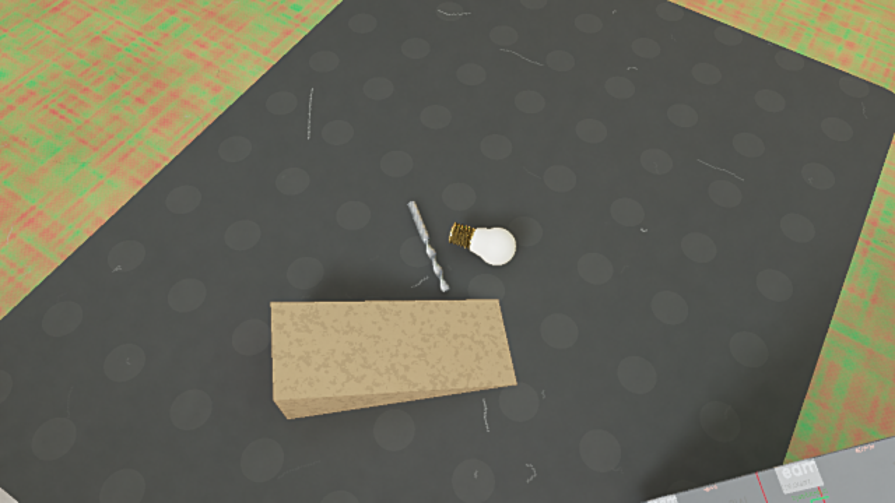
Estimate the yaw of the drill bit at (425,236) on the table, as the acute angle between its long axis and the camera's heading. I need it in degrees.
23
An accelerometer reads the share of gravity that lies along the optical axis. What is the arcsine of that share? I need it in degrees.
61
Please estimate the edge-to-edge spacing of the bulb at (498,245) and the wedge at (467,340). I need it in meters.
0.02
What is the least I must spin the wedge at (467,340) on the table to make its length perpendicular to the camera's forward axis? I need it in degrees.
9
